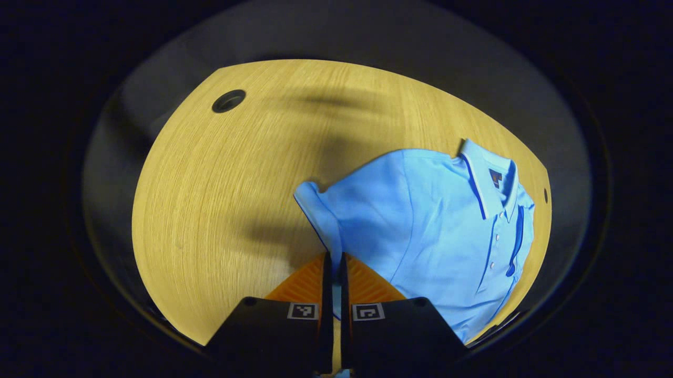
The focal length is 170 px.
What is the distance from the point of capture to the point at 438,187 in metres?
0.17

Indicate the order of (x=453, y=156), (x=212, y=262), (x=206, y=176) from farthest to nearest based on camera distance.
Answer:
(x=453, y=156) > (x=206, y=176) > (x=212, y=262)

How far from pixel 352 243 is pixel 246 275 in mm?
118

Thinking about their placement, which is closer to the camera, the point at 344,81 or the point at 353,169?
the point at 353,169

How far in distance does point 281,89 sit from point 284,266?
0.26 m

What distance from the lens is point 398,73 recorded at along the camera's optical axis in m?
0.22

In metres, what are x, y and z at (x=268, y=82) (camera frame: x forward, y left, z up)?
(0.194, 0.105, 0.197)

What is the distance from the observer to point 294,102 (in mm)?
186

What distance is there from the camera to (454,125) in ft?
0.65

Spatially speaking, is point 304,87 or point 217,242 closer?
point 217,242

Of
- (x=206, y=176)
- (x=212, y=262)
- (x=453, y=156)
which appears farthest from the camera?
(x=453, y=156)

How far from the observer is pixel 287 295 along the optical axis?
0.258 ft

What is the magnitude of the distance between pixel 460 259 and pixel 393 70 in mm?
353

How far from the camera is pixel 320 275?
104 millimetres

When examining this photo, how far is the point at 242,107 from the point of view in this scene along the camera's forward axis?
0.18 m

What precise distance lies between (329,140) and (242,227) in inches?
5.51

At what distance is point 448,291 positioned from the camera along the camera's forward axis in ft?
0.45

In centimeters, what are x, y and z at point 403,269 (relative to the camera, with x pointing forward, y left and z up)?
(14.3, -6.9, -8.8)

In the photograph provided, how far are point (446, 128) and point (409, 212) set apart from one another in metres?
0.17

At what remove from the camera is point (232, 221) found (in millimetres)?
149

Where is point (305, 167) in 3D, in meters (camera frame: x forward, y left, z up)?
(0.167, 0.031, 0.029)

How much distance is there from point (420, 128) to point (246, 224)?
0.25m

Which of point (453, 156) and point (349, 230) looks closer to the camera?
point (349, 230)
